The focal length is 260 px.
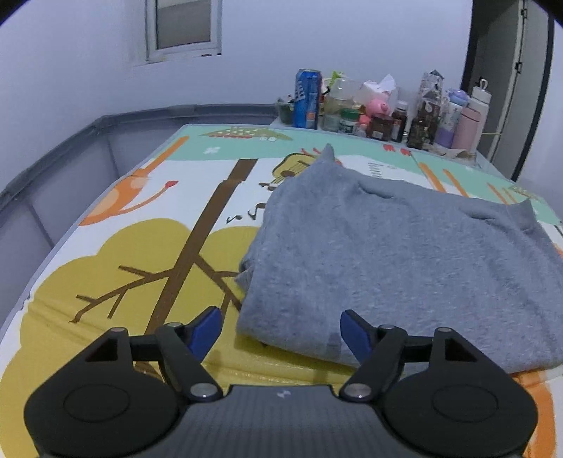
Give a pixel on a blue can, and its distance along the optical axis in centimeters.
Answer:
[308,99], 56.8 centimeters

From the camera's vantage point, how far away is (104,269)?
0.827 ft

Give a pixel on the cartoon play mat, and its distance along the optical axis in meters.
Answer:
[141, 254], 0.273 meters

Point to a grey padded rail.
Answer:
(53,169)

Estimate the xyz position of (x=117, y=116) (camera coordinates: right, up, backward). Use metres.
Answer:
(-1.071, 0.835, -1.300)

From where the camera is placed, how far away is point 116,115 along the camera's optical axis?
1.301 metres

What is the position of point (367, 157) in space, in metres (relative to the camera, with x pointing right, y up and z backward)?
(0.186, 0.193, -0.531)

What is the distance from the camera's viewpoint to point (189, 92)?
1250 mm

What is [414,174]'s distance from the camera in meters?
0.489

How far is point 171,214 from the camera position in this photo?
329mm

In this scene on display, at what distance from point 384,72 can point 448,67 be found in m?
0.390

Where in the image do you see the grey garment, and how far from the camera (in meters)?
[405,261], 0.257 meters

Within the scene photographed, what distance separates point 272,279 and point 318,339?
0.173 ft

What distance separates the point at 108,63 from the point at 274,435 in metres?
1.934

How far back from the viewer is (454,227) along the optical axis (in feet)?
0.909

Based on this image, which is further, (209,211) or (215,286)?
(209,211)

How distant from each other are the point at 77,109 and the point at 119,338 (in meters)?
1.741

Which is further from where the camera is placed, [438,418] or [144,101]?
[144,101]

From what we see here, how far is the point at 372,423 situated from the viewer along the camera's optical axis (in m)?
0.045

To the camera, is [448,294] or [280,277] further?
[448,294]

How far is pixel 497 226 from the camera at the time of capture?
0.310 m
